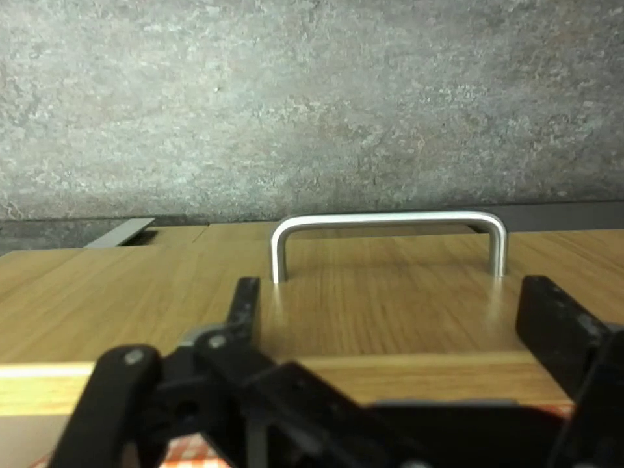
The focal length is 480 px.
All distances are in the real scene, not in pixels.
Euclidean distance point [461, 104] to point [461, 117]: 2.4cm.
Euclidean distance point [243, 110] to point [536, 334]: 86.4cm.
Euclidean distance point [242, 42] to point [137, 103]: 24.2cm.
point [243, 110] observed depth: 94.1cm.
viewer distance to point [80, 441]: 8.3cm.
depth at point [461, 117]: 93.7cm.
